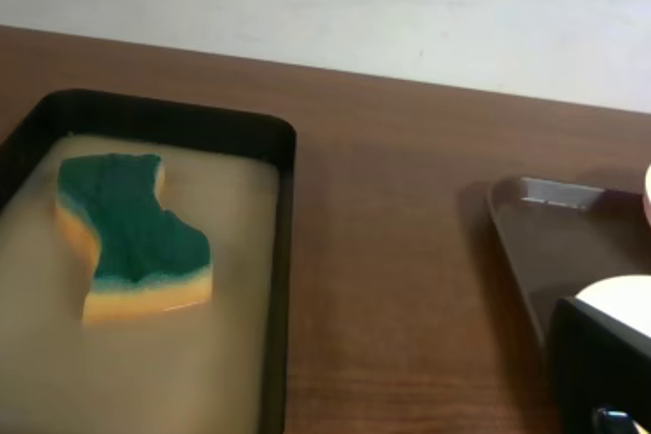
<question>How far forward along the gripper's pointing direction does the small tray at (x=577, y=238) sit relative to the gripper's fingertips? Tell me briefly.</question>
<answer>The small tray at (x=577, y=238) is 10.3 in ahead.</answer>
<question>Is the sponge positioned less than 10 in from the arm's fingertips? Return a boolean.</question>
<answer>true</answer>
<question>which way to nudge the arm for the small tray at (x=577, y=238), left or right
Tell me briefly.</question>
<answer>For the small tray at (x=577, y=238), it's right.</answer>
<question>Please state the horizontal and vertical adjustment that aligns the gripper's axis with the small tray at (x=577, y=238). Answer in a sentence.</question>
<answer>Move the gripper 8.8 in to the right and 6.9 in down.</answer>
